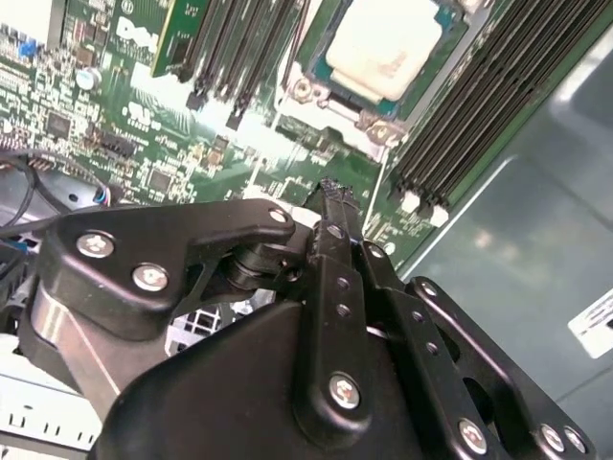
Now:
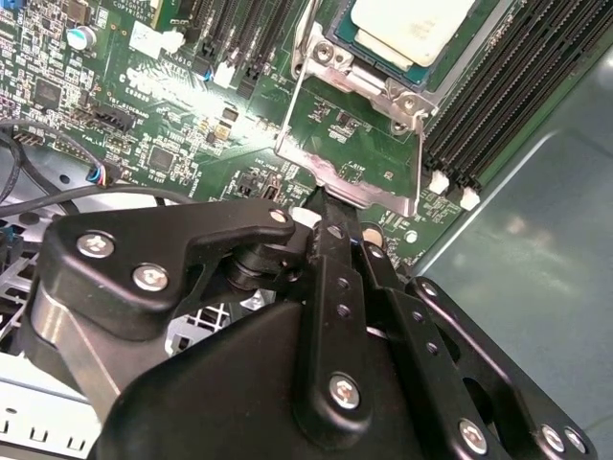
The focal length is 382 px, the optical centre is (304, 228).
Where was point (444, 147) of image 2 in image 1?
[416, 169]
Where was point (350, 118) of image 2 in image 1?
[329, 144]
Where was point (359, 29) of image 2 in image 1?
[334, 69]
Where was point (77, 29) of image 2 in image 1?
[84, 70]
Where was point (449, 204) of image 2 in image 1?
[423, 220]
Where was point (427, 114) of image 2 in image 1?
[398, 141]
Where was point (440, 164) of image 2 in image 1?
[411, 185]
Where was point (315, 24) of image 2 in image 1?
[295, 64]
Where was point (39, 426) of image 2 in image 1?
[52, 422]
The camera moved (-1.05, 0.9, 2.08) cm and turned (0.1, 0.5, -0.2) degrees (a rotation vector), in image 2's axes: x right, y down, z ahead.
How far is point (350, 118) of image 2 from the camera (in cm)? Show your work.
Same point in image 1: (329, 144)
Lens distortion: small
Corrected for the turn = (329, 144) rotated by (-0.1, -0.5, 0.2) degrees = (326, 145)
Shift in y = 145 - 118 = 27 px
Pixels from centre = 145 - 228 = -83 px
Depth = (focal length × move down - pixels from centre × move ahead) / shift = (382 × 0.9 - (-83) × 2.08) / 27 = (343.8 - (-172.64)) / 27 = 516.44 / 27 = 19.1 cm
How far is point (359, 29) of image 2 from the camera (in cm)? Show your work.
Same point in image 1: (334, 69)
Lens distortion: small
Corrected for the turn = (334, 69) rotated by (-0.1, -0.5, 0.2) degrees = (331, 70)
Shift in y = 70 - 29 = 41 px
Pixels from centre = 70 - 228 = -158 px
Depth = (focal length × move down - pixels from centre × move ahead) / shift = (382 × 0.9 - (-158) × 2.08) / 41 = (343.8 - (-328.64)) / 41 = 672.44 / 41 = 16.4 cm
